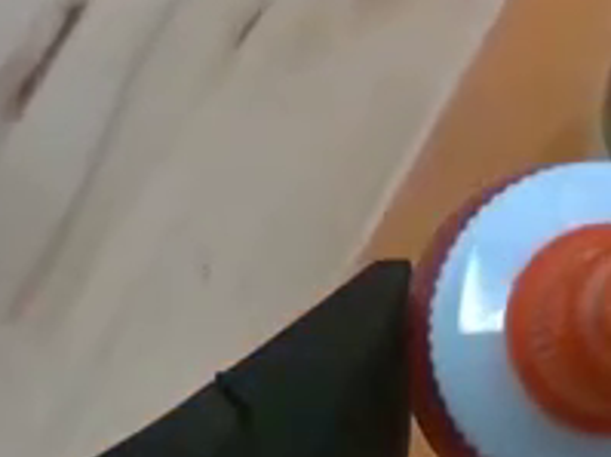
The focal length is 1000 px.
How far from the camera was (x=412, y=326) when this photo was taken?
9.2 cm

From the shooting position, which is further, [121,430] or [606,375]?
[121,430]

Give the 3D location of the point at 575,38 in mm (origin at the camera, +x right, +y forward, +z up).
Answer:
(60, 213, 42)

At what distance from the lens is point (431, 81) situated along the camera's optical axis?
216 millimetres

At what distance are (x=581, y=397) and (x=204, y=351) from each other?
0.138 meters

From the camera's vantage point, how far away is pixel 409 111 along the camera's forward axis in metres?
0.214

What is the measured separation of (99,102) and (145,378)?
0.201ft

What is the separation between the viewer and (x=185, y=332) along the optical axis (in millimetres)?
210

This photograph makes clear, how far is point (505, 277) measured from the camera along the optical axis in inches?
3.21

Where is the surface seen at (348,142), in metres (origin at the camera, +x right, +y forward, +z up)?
(0.010, 0.215, 0.018)

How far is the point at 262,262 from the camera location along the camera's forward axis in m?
0.211

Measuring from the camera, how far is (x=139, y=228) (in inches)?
8.55

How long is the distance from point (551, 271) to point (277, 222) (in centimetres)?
13.7

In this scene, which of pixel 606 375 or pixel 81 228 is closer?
pixel 606 375

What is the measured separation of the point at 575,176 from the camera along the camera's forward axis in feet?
0.275

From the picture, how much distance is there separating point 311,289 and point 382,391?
0.122 meters
